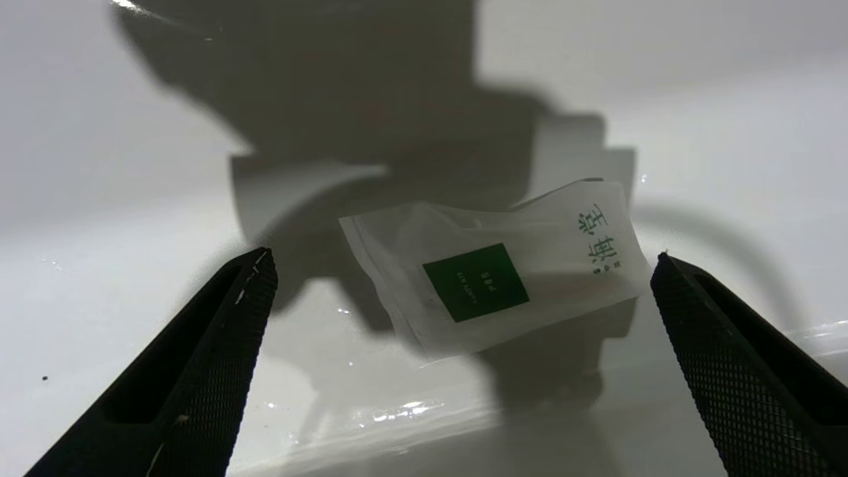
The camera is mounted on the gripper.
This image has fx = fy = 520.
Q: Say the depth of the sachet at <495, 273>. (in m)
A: 0.171 metres from the camera.
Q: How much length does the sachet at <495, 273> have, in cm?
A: Maybe 8.9 centimetres.
